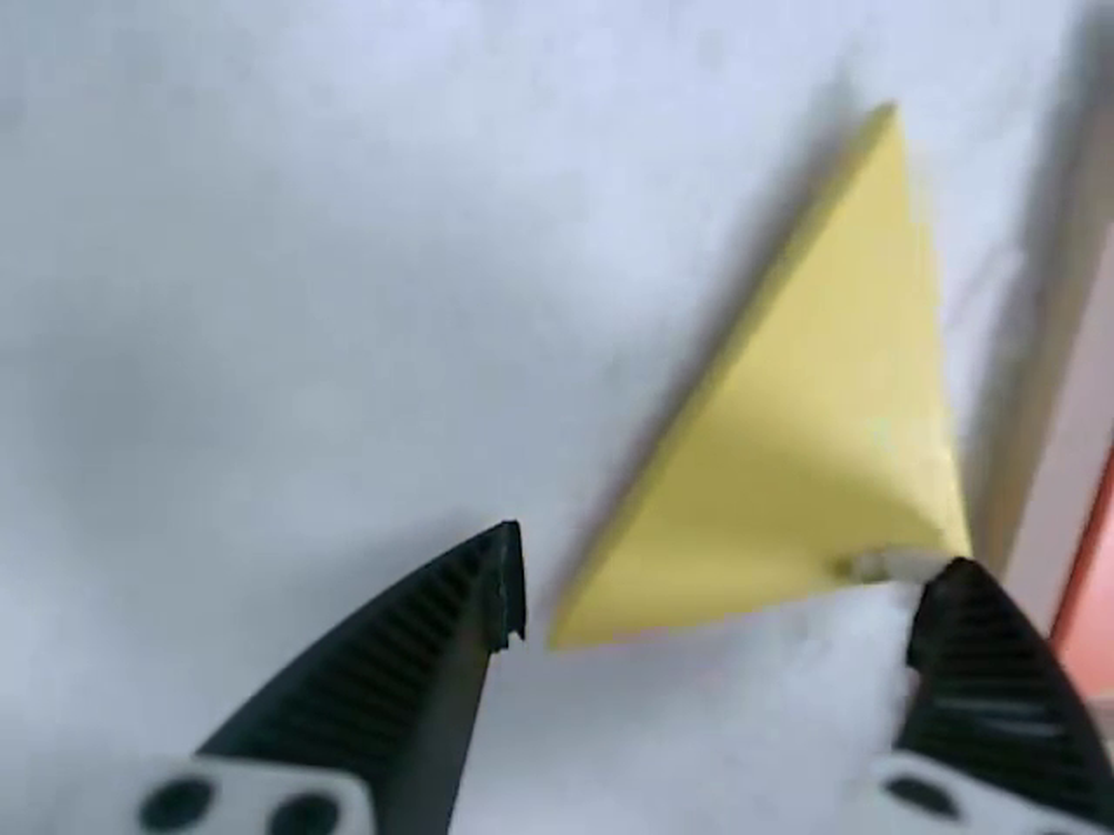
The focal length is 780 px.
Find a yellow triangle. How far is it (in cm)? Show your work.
Pixel: (806, 460)
Endpoints: (711, 369), (966, 533)
Size in the image = sqrt((966 - 711)^2 + (533 - 369)^2) = 303 px
True size: about 4.8 cm
Distance = focal length * true size / size in the image = 780 * 4.8 / 303 = 12.4 cm
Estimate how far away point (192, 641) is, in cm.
14.6
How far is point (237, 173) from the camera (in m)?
0.11
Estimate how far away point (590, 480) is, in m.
0.13
